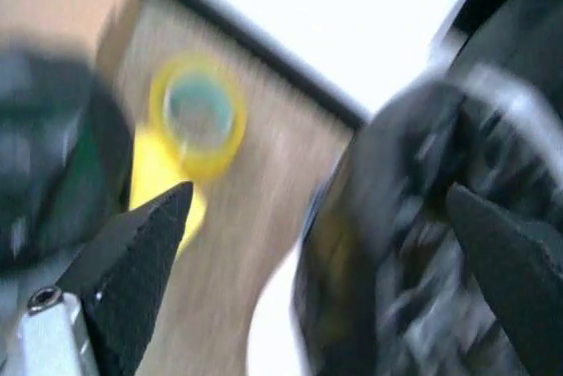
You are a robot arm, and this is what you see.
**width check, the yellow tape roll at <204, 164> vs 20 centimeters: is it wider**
no

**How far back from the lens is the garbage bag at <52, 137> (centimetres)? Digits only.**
25.7

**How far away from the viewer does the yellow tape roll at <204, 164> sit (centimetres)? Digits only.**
40.8

